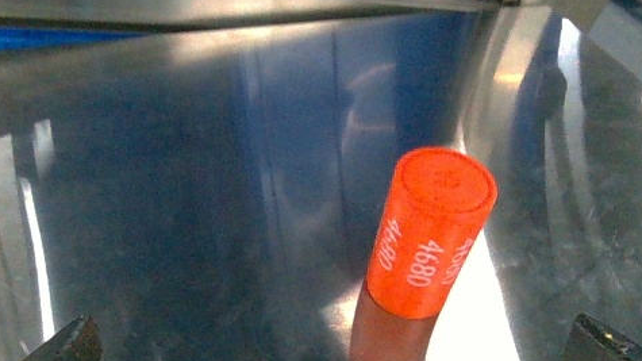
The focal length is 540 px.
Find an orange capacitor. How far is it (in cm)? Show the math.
Location: (441, 202)
Opposite edges: (384, 212), (467, 253)
Apparent size = sqrt((467 - 384)^2 + (253 - 212)^2) = 93 px
True size ≈ 4.4 cm
Depth = focal length * true size / apparent size = 540 * 4.4 / 93 = 25.5 cm
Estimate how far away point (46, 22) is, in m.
0.480
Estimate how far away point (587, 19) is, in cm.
69.3
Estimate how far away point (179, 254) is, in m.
0.315
